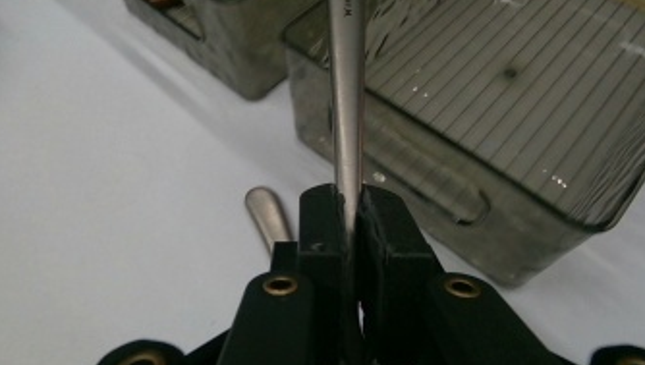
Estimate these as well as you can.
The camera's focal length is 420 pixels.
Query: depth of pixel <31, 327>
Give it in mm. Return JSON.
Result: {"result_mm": 202}
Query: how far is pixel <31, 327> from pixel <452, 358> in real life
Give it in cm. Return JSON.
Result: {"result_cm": 22.3}
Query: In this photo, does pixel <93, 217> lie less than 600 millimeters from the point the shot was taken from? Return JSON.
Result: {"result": true}
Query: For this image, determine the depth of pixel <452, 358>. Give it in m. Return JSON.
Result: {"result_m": 0.058}
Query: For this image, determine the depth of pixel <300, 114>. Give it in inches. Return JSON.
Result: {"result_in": 9.0}
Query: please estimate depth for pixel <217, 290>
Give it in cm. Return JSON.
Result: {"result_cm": 20.9}
